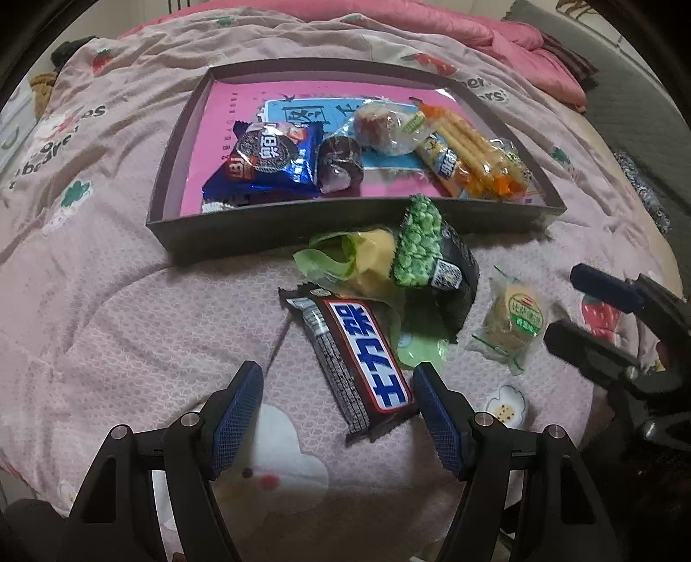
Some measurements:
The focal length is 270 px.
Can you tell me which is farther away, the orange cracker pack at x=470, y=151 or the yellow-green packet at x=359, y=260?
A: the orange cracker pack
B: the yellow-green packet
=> A
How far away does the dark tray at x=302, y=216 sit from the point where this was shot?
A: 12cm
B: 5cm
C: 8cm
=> A
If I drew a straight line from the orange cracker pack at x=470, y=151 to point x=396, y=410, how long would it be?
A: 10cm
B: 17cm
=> B
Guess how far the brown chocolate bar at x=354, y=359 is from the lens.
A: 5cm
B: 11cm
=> B
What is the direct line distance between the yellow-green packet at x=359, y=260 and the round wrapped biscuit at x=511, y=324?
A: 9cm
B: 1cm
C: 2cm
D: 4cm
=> A
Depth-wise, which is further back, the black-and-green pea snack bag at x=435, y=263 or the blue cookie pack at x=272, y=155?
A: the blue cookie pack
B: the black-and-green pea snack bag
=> A
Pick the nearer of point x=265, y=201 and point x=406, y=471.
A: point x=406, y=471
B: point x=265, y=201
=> A
